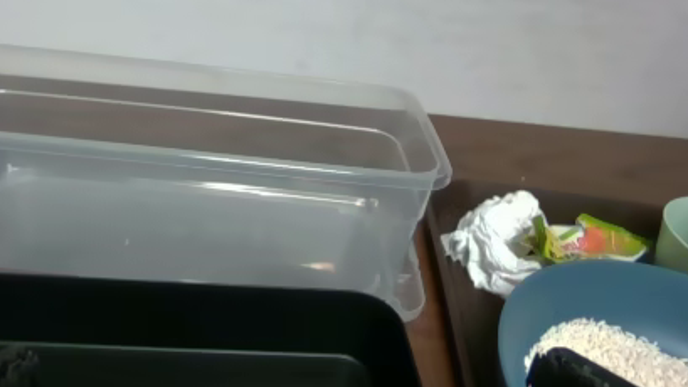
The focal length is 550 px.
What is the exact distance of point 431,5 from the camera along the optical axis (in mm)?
576

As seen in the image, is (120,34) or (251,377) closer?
(251,377)

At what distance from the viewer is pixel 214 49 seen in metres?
0.577

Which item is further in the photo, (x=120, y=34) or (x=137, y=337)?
(x=120, y=34)

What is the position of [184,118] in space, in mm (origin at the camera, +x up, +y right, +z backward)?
(55, -119, -394)

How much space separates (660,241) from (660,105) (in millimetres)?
317

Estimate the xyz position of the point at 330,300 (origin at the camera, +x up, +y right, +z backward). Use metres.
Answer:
(-0.056, -0.008, -0.290)

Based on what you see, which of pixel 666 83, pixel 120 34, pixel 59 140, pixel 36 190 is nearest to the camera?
pixel 59 140

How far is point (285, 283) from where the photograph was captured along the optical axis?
13.71 inches

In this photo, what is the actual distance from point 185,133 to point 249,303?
17.0cm

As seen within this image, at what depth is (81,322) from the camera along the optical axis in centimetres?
27.8

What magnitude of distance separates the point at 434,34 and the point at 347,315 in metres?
0.391

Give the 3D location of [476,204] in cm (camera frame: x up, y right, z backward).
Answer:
(-0.9, 11.0, -47.5)

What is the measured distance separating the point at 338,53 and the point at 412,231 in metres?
0.323

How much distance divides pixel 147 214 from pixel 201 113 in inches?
4.38

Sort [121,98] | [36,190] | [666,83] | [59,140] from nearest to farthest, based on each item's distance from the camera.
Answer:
[59,140] < [36,190] < [121,98] < [666,83]

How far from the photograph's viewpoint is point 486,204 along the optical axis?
0.416 meters

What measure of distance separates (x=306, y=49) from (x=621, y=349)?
40.4 centimetres

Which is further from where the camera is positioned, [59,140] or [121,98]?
[121,98]

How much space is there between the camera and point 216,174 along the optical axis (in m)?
0.293

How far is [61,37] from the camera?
55.3 centimetres

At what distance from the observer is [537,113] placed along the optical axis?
654 millimetres

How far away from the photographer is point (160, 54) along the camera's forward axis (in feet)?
1.884
